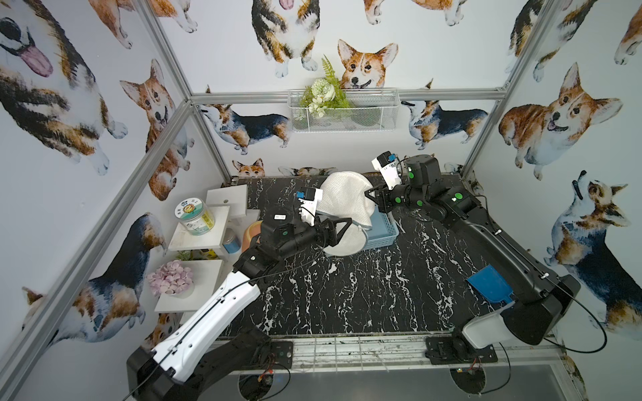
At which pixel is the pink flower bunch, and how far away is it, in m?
(172, 277), 0.642 m
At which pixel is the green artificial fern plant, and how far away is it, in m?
(325, 93), 0.787 m
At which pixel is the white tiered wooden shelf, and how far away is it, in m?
(211, 255), 0.927 m
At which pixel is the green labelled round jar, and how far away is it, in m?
(195, 217), 0.706 m
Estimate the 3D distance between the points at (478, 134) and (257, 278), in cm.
109.0
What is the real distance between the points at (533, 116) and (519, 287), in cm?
69.8
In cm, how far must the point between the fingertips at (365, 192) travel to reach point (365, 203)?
3.2
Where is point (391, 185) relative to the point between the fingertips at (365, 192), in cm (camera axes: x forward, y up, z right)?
-9.4, 1.6, 5.5
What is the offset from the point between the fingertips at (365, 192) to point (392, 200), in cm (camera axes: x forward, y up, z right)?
-9.3, -2.0, 5.7
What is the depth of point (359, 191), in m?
0.71
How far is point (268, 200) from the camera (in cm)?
114.9
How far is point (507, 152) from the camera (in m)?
0.94
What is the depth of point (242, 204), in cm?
93.8
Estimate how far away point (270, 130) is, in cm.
107.5
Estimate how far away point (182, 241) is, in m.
0.75
